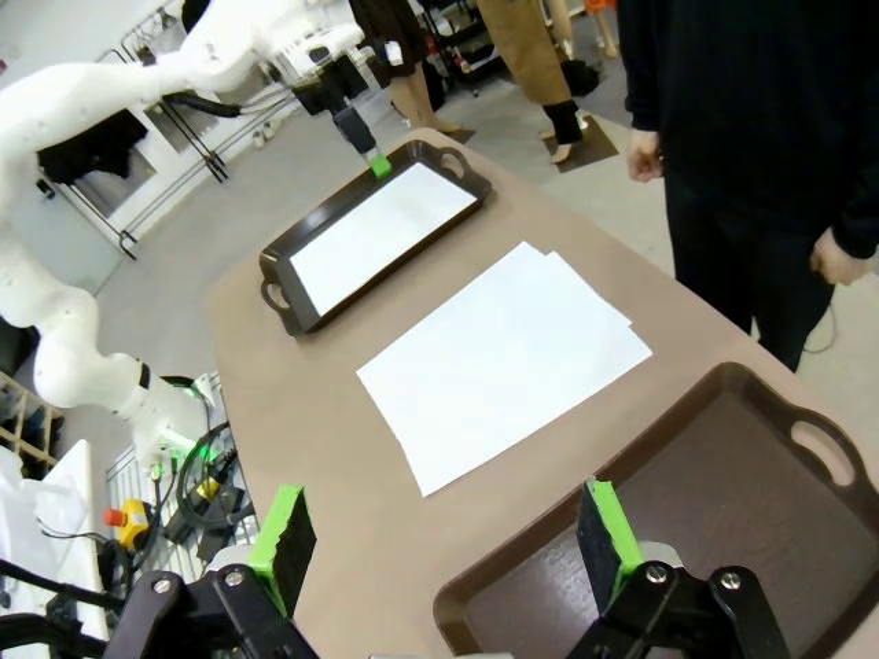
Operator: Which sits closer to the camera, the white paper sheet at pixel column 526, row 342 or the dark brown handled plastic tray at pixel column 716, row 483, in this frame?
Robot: The dark brown handled plastic tray.
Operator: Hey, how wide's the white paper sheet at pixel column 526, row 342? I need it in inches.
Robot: 11.7 inches.
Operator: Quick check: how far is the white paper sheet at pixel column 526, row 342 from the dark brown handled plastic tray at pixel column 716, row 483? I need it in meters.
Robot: 0.274 meters.
